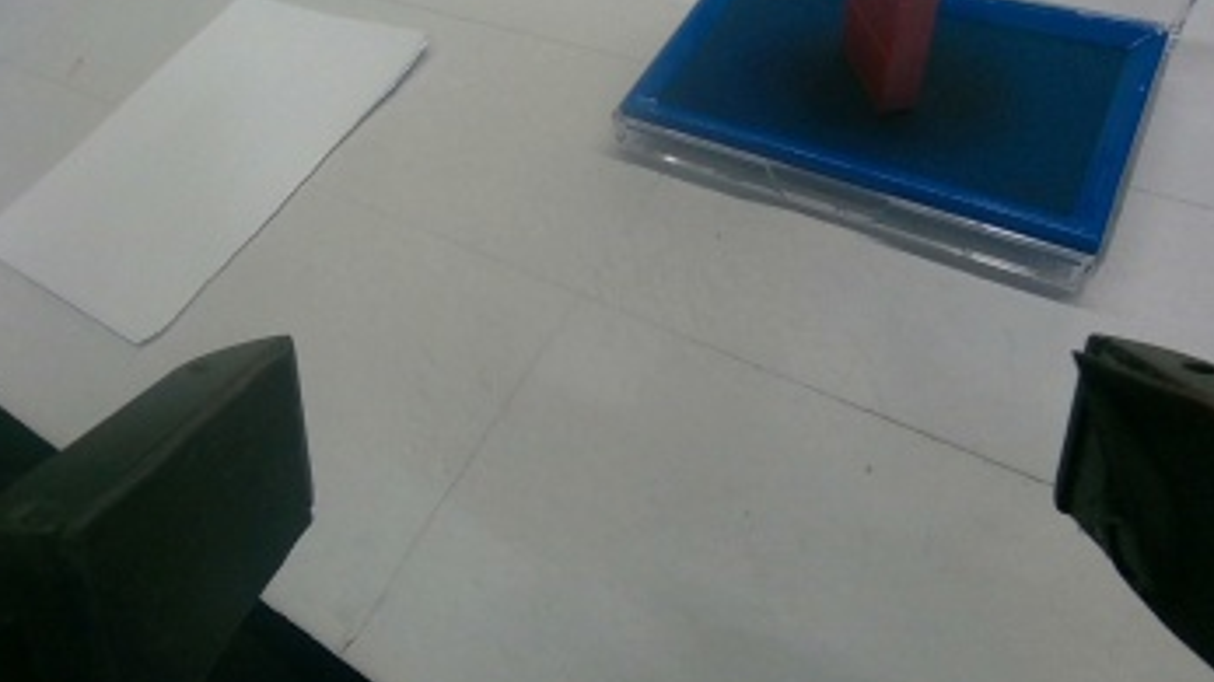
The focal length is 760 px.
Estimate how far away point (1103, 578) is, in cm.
15.7
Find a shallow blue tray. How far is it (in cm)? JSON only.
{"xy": [1096, 173], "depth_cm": 19.2}
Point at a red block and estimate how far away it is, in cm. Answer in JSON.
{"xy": [893, 1], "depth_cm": 18.6}
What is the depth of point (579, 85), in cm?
26.2
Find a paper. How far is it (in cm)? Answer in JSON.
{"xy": [201, 159], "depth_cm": 27.4}
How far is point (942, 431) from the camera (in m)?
0.178
